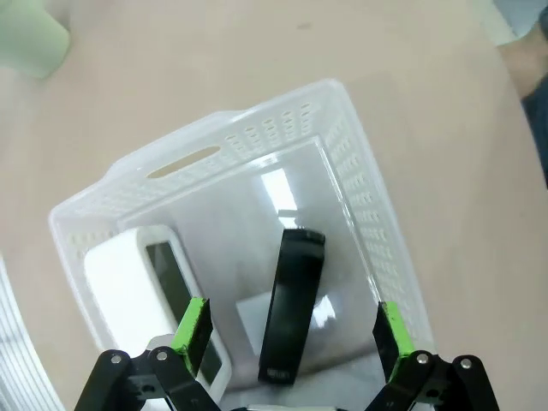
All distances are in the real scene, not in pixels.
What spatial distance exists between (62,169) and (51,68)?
0.441 ft

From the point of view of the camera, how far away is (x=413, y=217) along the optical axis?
0.217 m

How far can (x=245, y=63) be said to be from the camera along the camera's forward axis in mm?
239

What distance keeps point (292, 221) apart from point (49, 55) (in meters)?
0.332

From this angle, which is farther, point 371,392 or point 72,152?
point 72,152

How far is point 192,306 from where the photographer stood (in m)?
0.129

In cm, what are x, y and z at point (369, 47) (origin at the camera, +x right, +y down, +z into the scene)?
(8.0, -13.4, 21.7)

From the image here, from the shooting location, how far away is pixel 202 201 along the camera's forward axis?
0.245 meters

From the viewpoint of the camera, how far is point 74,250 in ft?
0.621

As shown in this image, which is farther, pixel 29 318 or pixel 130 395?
pixel 29 318

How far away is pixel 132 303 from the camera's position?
0.597 feet

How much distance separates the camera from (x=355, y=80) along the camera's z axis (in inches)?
8.71

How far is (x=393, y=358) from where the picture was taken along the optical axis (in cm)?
9.9

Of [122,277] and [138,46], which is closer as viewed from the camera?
[122,277]

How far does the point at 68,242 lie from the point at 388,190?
23.4 centimetres

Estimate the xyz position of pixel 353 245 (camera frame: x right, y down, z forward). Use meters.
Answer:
(0.062, 0.022, 0.226)

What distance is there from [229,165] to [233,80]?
0.245 ft

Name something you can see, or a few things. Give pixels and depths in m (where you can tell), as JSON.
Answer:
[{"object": "white basket", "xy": [359, 198]}, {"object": "black stapler", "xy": [293, 304], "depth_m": 0.205}]
